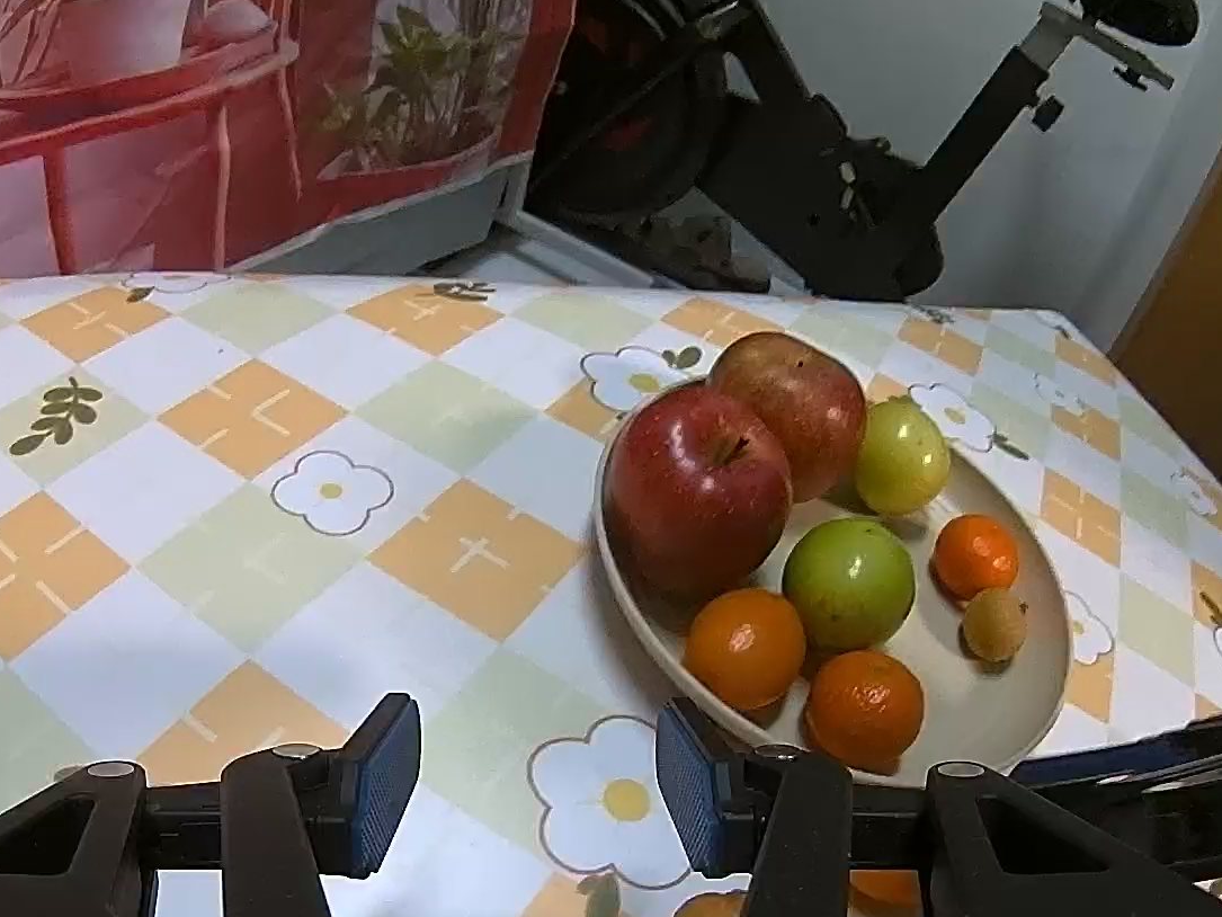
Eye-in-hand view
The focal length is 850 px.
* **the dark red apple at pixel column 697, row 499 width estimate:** 6cm
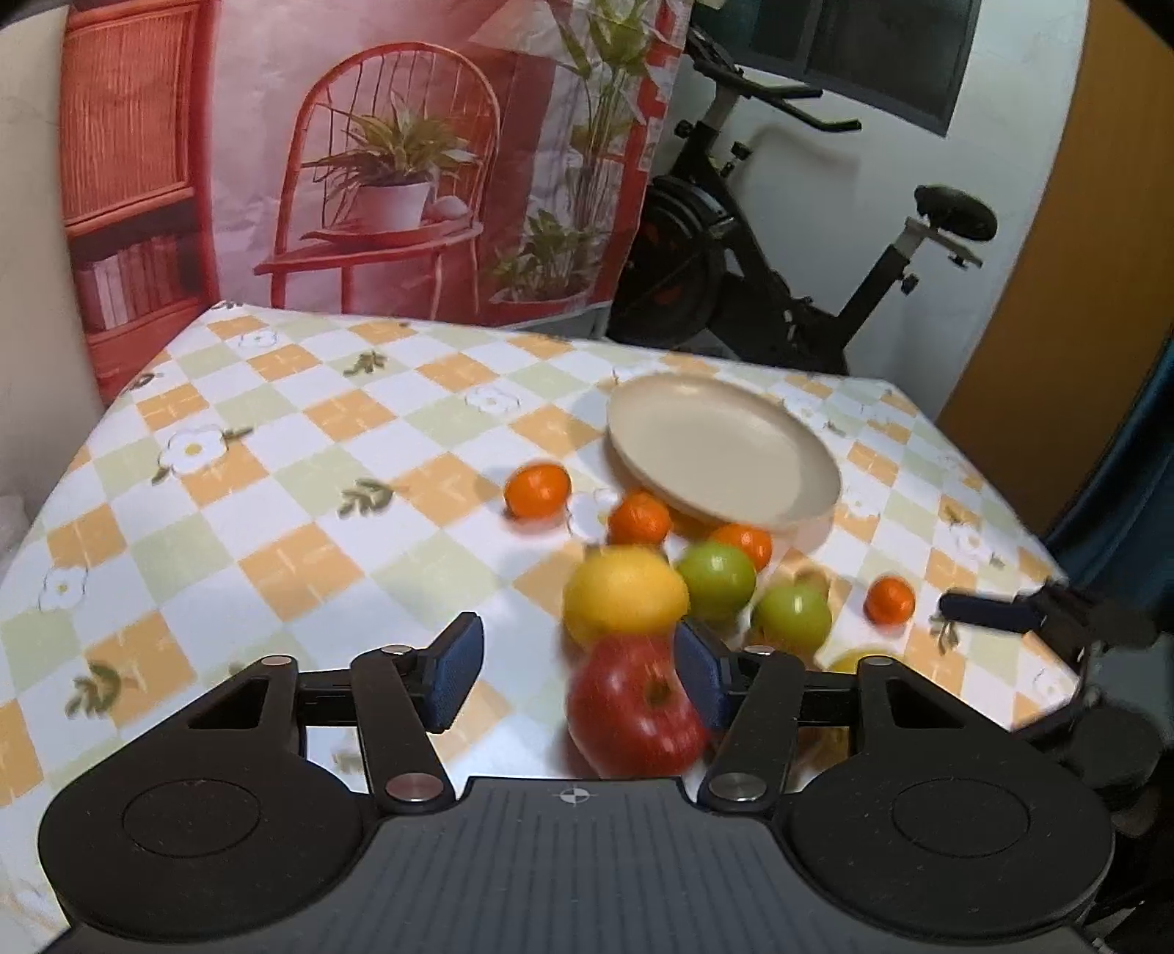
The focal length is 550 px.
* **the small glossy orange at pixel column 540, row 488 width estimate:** 4cm
